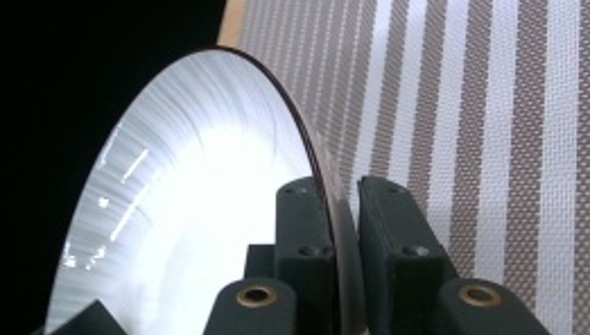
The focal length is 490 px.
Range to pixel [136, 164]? 0.210 m
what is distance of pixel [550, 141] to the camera 0.165 m
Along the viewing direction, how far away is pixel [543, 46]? 0.178 m
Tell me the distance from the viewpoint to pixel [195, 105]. 0.190 m
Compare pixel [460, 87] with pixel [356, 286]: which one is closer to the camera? pixel [356, 286]
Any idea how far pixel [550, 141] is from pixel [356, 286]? 0.110 m
